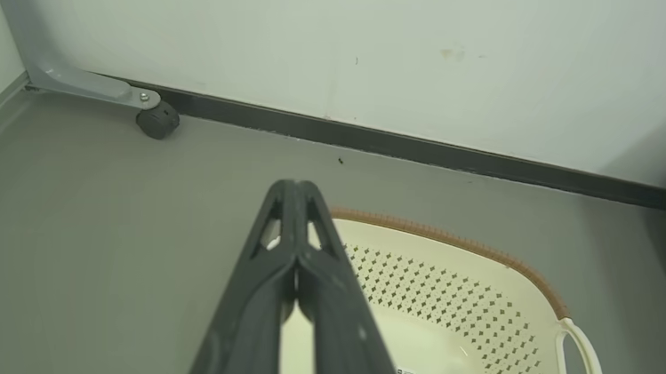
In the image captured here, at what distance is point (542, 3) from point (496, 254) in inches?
12.98

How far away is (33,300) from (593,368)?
1.915 ft

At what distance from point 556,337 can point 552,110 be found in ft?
1.214

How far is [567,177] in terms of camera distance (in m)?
0.759

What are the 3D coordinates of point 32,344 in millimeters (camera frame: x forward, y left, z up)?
(445, 333, -177)

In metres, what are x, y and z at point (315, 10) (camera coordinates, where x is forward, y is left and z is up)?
(0.581, 0.023, 0.241)

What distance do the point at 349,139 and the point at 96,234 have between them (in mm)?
417

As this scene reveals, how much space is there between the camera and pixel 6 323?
451mm

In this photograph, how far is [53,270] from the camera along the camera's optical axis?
503mm

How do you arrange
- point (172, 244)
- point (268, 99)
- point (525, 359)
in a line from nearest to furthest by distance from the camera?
point (525, 359) → point (172, 244) → point (268, 99)

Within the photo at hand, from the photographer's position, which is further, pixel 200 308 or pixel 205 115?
pixel 205 115

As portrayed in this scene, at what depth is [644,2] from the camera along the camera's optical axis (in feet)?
1.787

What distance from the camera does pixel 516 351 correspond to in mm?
479

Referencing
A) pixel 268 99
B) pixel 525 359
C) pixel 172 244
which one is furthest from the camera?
pixel 268 99

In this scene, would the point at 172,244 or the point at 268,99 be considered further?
the point at 268,99

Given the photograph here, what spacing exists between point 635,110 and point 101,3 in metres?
0.797

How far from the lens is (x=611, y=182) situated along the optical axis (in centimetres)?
76.2

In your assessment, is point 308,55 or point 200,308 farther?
point 308,55

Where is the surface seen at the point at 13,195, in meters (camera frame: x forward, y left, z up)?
(0.554, 0.444, -0.013)

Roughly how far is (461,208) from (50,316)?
59.7cm

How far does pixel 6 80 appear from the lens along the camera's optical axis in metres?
0.573

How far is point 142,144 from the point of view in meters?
0.663

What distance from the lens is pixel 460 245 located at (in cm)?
47.1
